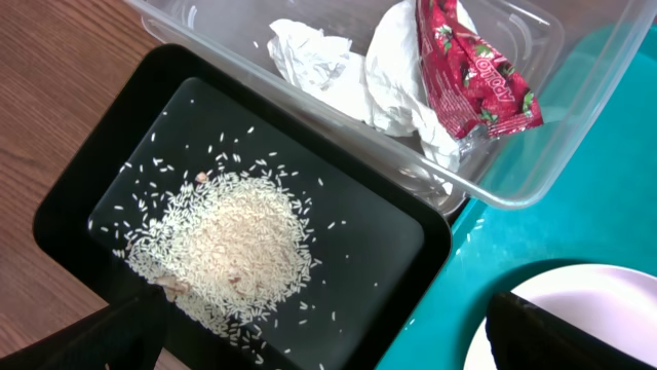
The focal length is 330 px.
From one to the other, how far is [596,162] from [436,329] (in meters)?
0.181

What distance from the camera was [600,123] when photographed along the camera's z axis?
26.1 cm

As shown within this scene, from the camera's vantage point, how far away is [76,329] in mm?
66

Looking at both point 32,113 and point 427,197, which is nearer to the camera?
point 427,197

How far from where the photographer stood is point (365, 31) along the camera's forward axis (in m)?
0.282

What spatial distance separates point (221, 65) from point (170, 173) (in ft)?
0.331

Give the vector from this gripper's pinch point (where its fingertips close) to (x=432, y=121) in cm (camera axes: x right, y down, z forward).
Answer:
(6.6, -7.4, 11.5)

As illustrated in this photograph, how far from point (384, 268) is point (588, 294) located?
15.3 centimetres

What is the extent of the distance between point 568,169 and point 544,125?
0.088m

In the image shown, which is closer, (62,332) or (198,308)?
(62,332)

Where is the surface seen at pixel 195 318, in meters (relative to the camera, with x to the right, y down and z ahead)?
(-0.110, 0.108, 0.272)

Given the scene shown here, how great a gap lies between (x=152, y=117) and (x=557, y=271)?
351mm

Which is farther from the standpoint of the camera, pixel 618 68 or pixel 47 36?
pixel 47 36

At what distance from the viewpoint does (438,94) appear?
0.224 metres

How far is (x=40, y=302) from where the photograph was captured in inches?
11.31

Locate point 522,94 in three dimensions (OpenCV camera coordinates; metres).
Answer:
(0.115, -0.055, 0.198)

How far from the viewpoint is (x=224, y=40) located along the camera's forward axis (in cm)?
29.2

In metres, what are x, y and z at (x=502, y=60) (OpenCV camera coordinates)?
(0.107, -0.078, 0.205)

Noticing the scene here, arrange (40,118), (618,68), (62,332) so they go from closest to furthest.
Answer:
(62,332), (618,68), (40,118)

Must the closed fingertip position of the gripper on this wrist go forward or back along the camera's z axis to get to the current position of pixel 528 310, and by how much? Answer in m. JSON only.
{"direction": "back", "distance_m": 0.017}

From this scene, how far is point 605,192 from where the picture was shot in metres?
0.256

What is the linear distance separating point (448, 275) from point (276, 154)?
0.553 feet

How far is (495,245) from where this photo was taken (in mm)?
260

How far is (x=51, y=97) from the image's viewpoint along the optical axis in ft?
1.005

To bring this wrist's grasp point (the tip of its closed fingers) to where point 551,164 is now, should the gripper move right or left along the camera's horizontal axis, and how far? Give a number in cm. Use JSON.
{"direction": "right", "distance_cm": 11.0}

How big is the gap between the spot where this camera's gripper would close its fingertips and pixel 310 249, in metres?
0.176

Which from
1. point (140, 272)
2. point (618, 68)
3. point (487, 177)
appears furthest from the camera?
point (140, 272)
